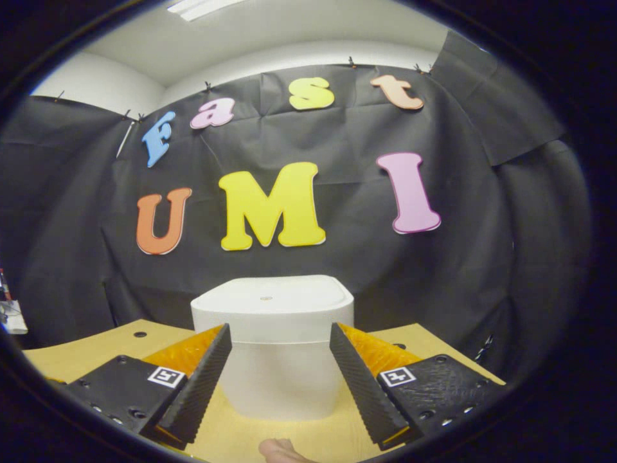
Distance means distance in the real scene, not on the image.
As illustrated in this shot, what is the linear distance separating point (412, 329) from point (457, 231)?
1.332 ft

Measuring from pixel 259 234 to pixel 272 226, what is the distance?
5.3 centimetres

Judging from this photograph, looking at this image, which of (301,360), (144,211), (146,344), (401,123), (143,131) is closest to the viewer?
(301,360)

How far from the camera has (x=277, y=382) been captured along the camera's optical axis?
192mm

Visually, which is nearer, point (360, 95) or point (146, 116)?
point (360, 95)

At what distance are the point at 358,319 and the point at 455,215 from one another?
0.514 m

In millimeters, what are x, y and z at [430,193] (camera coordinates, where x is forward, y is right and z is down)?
(575, 403, -140)

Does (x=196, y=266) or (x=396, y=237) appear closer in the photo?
(x=396, y=237)

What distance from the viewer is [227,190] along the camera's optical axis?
0.680 m

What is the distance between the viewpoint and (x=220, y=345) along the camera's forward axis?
11.0cm

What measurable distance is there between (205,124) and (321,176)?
0.622m

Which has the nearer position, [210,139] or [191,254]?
[191,254]

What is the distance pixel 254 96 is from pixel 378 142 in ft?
2.006

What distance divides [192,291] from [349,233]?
0.595 meters

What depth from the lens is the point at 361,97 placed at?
665 mm

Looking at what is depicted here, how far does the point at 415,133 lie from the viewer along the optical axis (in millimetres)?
602

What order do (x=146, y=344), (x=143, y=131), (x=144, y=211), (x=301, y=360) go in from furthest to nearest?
1. (x=143, y=131)
2. (x=144, y=211)
3. (x=146, y=344)
4. (x=301, y=360)

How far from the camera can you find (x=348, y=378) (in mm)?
92

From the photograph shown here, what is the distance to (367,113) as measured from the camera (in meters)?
0.655

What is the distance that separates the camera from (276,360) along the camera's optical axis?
19.2 centimetres

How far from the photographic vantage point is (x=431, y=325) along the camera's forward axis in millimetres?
575

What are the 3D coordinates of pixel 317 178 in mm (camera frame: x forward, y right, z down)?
(651, 33, -196)

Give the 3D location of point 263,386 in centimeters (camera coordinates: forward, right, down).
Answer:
(19.2, -5.1, 23.3)
